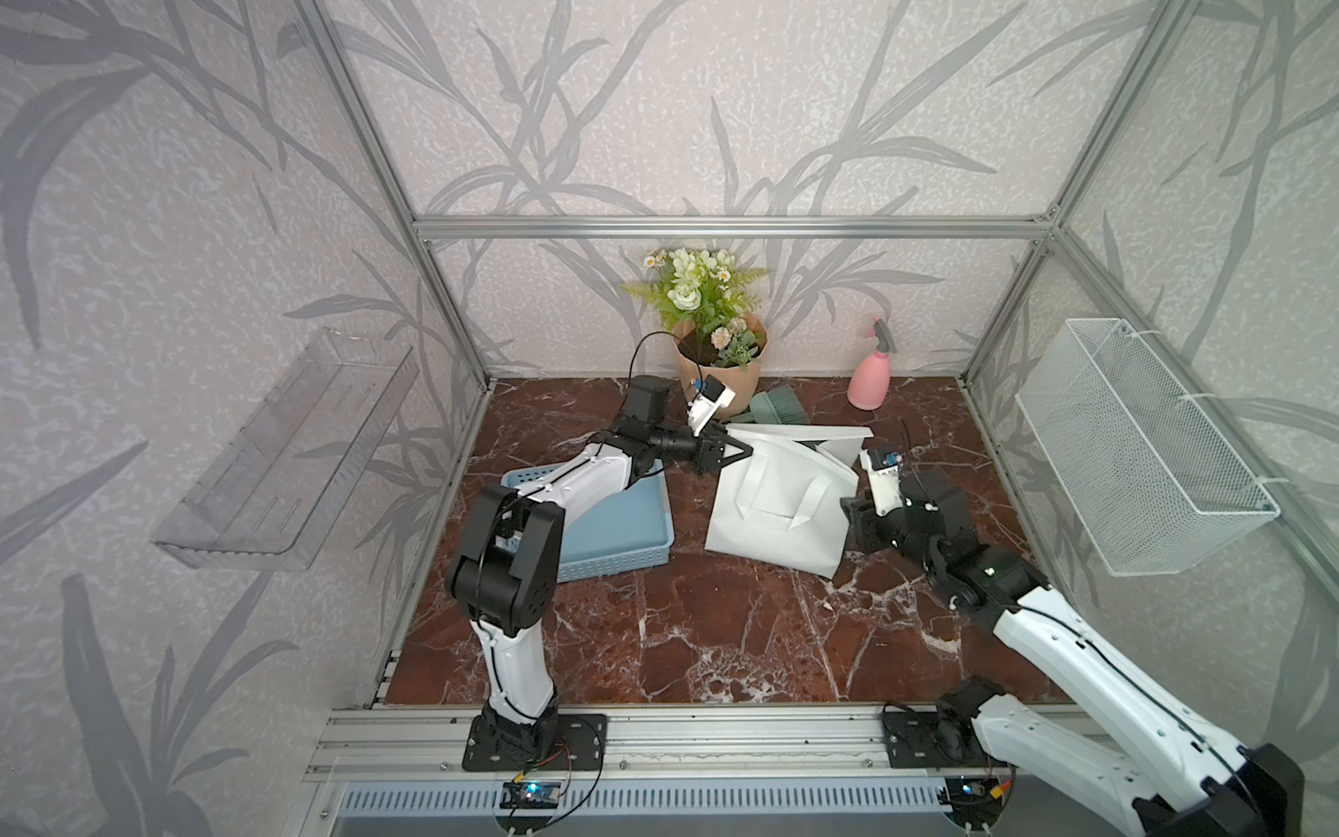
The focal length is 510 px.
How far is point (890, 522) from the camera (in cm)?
67.4
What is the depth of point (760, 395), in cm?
118.2
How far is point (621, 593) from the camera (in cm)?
89.8
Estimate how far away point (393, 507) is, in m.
0.941
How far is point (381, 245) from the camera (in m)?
0.904
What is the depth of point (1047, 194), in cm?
93.9
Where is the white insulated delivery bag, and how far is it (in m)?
(780, 502), 0.867 m
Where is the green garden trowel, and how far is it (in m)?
(781, 404), 1.160 m
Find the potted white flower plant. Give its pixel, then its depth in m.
(706, 297), 0.943 m
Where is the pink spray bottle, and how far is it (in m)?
(869, 389), 1.146 m
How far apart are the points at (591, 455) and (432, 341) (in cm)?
62.7
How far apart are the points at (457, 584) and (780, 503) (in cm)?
51.7
